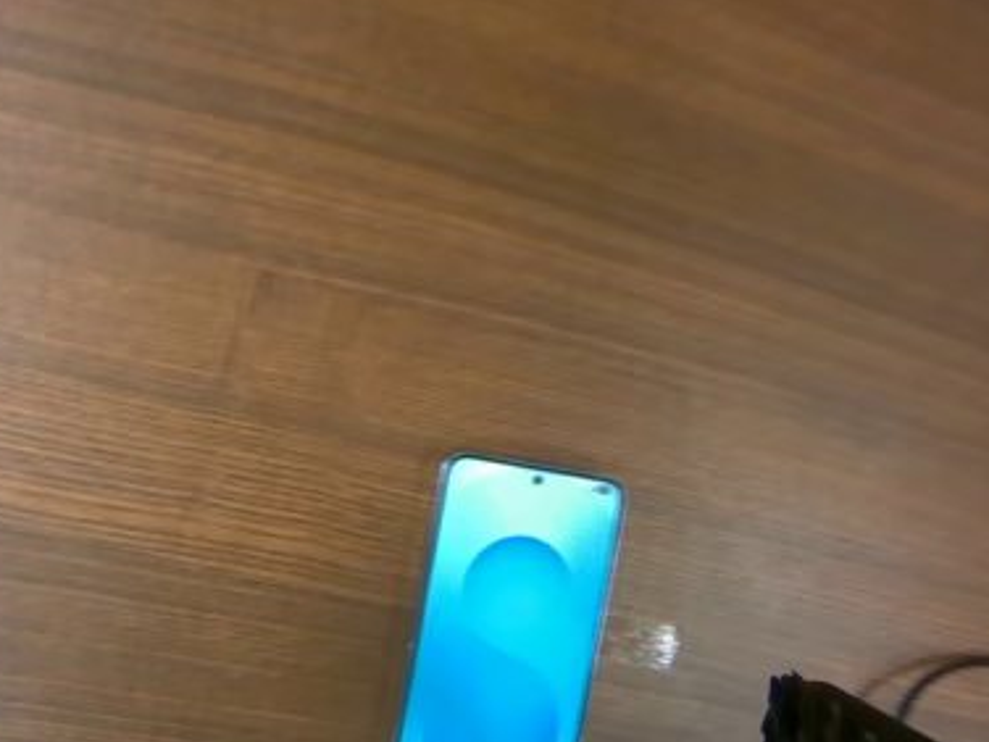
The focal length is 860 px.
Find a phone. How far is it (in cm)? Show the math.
Position in the image: (524, 538)
Edge pixels: (410, 649), (591, 682)
Span in pixels = sqrt((591 - 410)^2 + (682 - 649)^2) = 184 px
Real span ≈ 7.0 cm
Distance = focal length * real span / span in pixels = 860 * 7.0 / 184 = 32.7 cm
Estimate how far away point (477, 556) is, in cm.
30.5
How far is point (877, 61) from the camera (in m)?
0.344
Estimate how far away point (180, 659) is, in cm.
29.2
